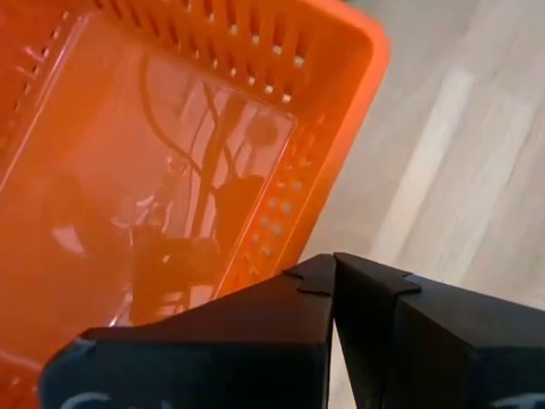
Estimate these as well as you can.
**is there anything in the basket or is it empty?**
the part of the basket in view looks empty.

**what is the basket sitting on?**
it's sitting on a light wood-look surface.

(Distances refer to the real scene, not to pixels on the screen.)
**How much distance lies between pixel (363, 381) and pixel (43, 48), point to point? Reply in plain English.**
The distance is about 0.170 meters.

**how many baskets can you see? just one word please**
one

